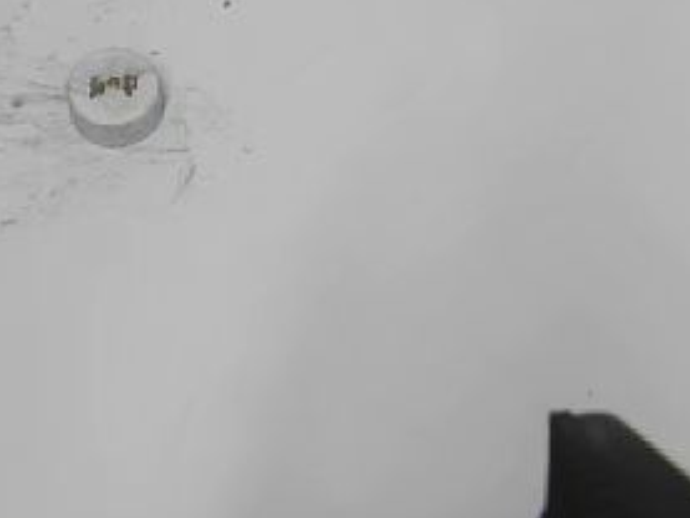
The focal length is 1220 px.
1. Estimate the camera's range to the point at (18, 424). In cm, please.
34.0 centimetres
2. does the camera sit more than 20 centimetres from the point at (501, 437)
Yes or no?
yes
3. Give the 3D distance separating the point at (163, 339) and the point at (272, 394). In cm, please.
3.6 centimetres
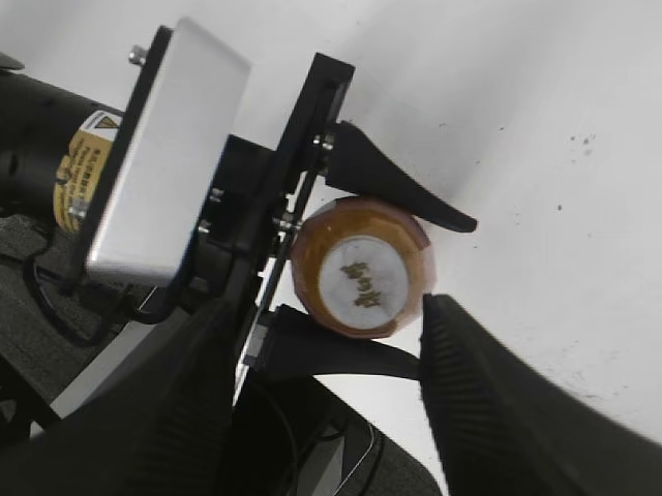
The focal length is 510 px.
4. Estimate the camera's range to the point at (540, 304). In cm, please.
36.7 centimetres
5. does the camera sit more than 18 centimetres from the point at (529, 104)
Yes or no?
yes
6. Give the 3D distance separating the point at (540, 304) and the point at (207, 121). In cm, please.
30.6 centimetres
